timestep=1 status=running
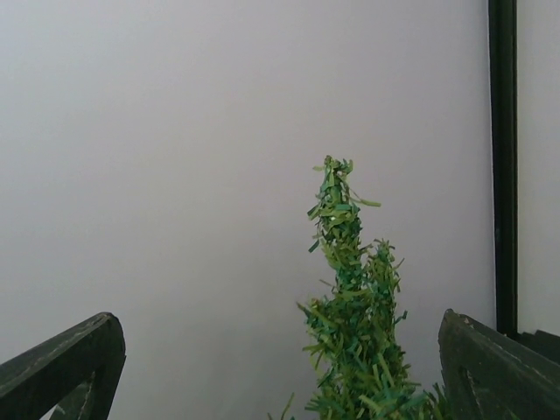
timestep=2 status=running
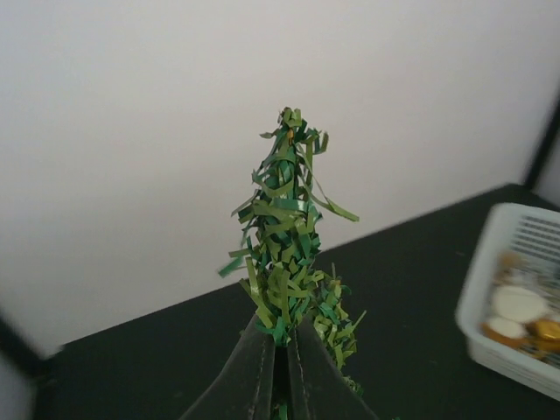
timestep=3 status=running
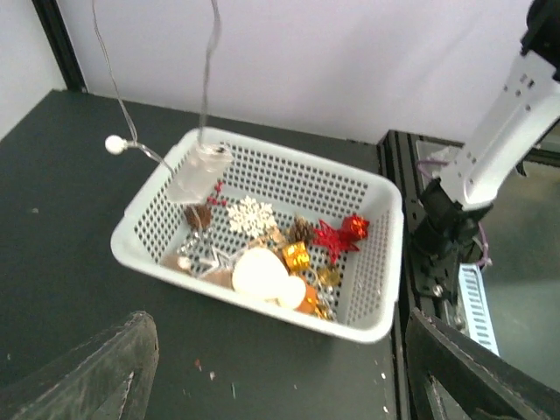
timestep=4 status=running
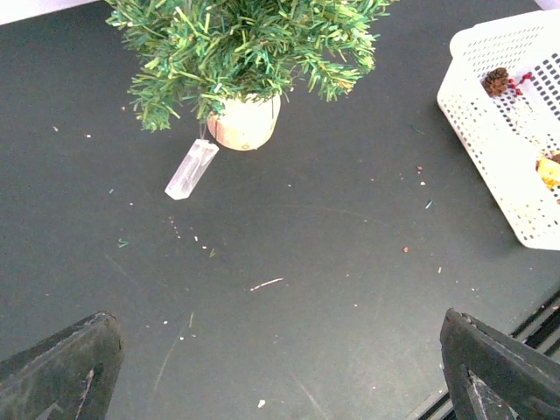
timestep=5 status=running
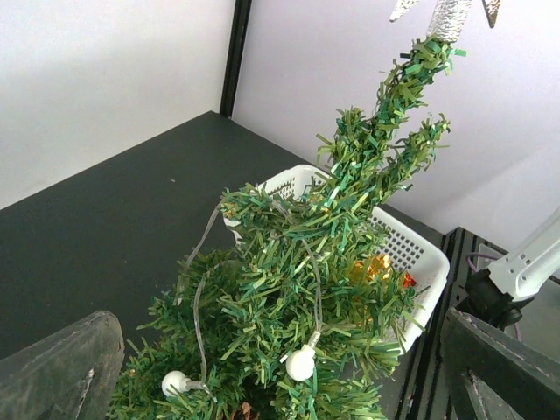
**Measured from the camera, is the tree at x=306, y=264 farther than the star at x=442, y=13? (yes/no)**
yes

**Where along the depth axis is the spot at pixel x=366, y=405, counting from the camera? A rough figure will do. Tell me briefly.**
Around 244 mm.

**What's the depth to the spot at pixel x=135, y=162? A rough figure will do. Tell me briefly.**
Estimated at 746 mm.

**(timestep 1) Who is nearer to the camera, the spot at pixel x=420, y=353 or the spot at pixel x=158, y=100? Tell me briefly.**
That's the spot at pixel x=158, y=100.

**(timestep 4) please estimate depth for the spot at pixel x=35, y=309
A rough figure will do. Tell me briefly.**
365 mm from the camera.

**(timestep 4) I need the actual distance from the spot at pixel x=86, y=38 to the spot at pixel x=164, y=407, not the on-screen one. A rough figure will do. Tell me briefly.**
I'd say 490 mm.

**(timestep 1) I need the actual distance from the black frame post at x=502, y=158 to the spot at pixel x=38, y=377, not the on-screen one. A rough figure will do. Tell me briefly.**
roughly 677 mm

